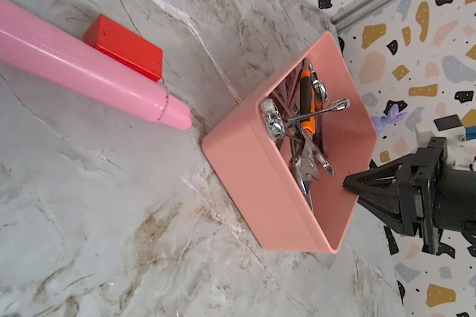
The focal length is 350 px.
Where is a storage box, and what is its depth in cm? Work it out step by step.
Pixel: (248, 162)
Endpoints: (262, 83), (348, 224)
Size in pixels = sqrt((348 - 262)**2 + (224 - 83)**2) = 165 px
Real size ~ 16.7 cm
Depth = focal length * real size / size in pixels = 350 * 16.7 / 165 = 35.4 cm
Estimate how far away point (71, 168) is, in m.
0.253
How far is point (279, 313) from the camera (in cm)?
38.5
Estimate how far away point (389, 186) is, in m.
0.362
